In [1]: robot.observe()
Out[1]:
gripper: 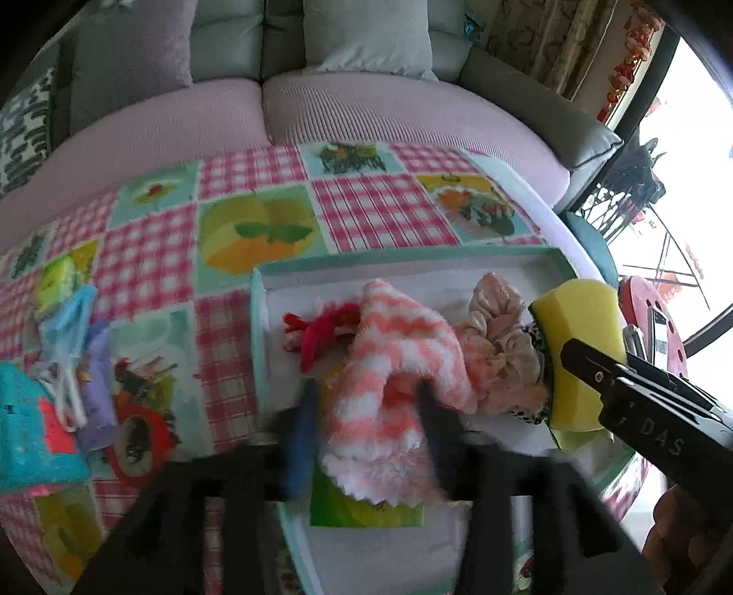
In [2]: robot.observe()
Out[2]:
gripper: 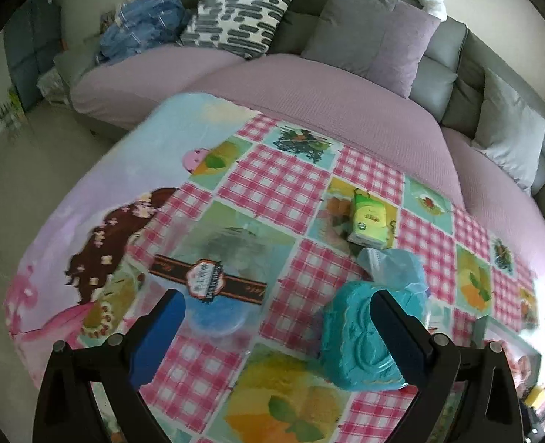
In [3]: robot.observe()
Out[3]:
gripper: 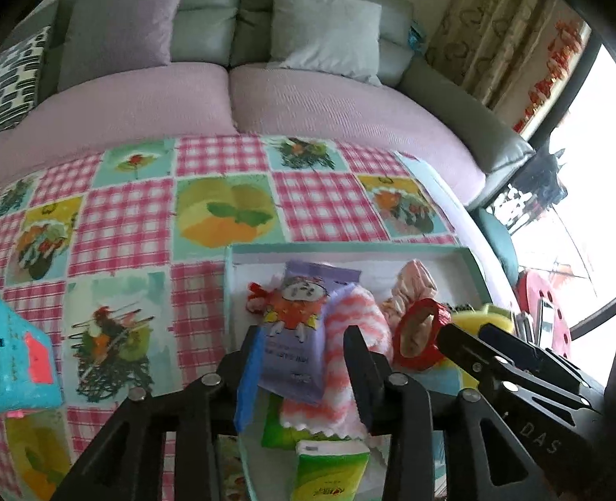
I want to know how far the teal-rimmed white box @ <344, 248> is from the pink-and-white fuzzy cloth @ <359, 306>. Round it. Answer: 8 centimeters
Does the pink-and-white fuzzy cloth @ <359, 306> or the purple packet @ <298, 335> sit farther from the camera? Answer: the pink-and-white fuzzy cloth
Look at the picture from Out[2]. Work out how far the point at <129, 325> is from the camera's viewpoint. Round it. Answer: 18 centimeters
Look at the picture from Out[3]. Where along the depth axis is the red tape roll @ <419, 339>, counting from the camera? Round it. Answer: 19 centimeters
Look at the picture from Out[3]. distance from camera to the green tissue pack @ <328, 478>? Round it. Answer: 11 centimeters
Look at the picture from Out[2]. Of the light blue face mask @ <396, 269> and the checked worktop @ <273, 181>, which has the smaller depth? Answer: the light blue face mask
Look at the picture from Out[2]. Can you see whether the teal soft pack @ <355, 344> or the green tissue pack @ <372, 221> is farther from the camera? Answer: the green tissue pack
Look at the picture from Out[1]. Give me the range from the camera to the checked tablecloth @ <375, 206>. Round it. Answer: 27 centimeters
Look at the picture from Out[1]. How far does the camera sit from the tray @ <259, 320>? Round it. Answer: 17 centimeters
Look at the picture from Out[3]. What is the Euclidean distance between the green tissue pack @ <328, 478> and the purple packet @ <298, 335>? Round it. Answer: 10 centimeters
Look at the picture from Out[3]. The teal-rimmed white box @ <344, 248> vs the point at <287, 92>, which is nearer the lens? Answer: the teal-rimmed white box @ <344, 248>
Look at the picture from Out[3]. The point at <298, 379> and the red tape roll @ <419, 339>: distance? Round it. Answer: 11 centimeters
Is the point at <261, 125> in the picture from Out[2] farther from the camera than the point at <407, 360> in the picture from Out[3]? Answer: yes
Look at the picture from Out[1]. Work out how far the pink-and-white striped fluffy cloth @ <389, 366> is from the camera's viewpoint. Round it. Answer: 11 centimeters
